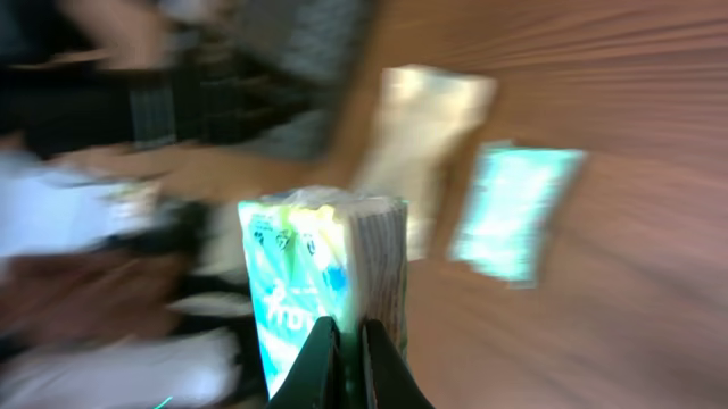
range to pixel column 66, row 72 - 23.4 cm
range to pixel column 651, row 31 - 29.4 cm
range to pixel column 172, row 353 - 41.3 cm
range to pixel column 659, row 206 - 26.8 cm
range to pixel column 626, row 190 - 28.6 cm
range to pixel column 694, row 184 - 25.6 cm
